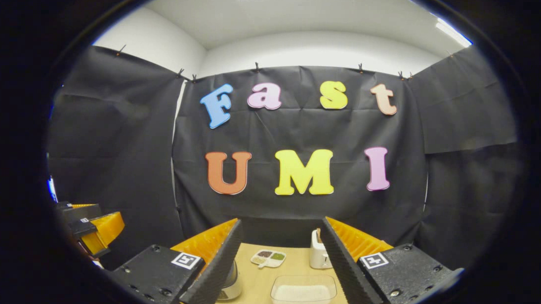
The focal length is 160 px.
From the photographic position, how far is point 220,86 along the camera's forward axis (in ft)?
3.676

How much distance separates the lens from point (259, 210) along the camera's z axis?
93.5 centimetres

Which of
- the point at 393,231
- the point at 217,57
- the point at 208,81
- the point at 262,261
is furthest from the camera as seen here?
the point at 217,57

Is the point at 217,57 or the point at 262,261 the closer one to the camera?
the point at 262,261

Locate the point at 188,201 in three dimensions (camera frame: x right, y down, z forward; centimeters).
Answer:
(-59.7, 39.4, 99.7)

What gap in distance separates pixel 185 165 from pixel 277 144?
66.6cm

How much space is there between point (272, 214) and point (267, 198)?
0.125m

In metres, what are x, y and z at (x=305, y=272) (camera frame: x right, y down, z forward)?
(0.151, 0.626, 0.515)

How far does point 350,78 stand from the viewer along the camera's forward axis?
3.388 ft

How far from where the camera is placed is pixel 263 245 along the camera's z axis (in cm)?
87.1

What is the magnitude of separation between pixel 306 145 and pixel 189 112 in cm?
90.9

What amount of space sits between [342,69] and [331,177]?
99.5 centimetres

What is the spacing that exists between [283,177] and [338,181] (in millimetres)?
342

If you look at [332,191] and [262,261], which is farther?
[332,191]

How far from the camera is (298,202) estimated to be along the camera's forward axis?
3.010ft

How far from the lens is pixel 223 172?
1.019 metres

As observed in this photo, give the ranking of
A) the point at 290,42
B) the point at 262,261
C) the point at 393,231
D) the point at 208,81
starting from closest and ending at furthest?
the point at 262,261
the point at 393,231
the point at 208,81
the point at 290,42

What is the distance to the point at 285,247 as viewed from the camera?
2.780ft

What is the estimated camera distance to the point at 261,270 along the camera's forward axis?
551 mm

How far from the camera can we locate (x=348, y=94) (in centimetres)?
100.7

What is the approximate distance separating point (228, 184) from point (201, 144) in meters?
0.372

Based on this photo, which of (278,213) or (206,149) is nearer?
(278,213)

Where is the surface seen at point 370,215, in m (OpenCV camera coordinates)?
(0.644, 0.461, 0.803)
